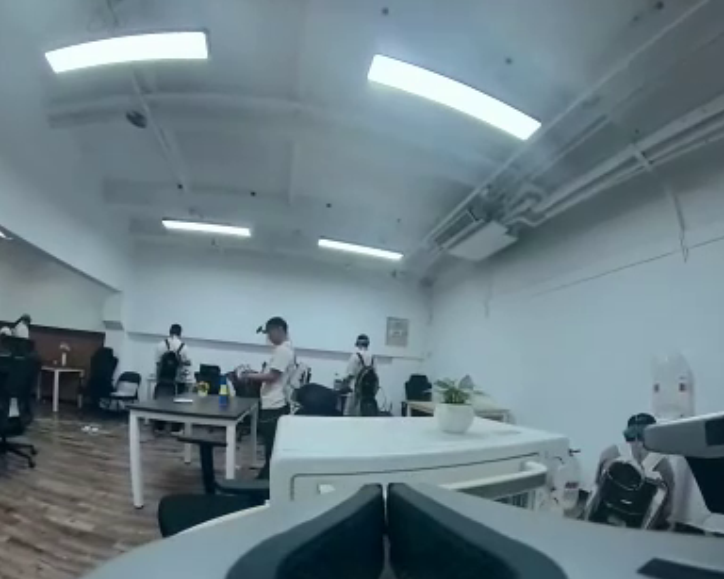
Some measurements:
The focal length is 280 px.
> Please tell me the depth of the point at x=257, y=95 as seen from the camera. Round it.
2.4 m
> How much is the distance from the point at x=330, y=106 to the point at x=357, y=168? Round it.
0.9 m
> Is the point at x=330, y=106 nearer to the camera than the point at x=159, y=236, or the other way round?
the point at x=330, y=106
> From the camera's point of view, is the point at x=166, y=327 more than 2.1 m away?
yes
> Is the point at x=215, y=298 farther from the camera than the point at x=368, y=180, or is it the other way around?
the point at x=215, y=298
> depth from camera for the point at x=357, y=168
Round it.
3.3 m
